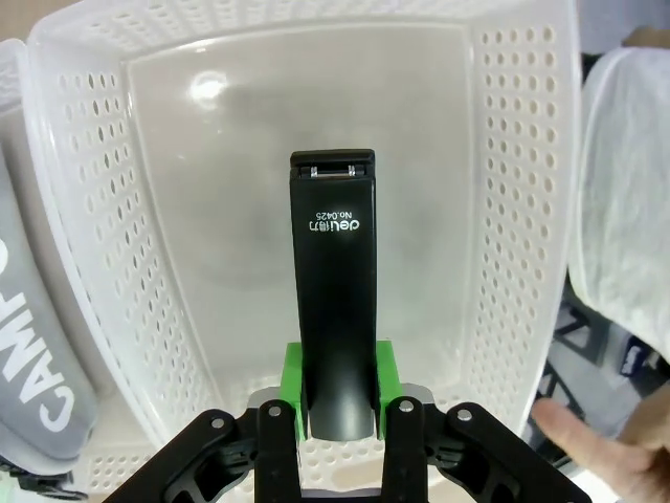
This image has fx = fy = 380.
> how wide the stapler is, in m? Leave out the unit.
0.028
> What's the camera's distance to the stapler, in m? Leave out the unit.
0.135
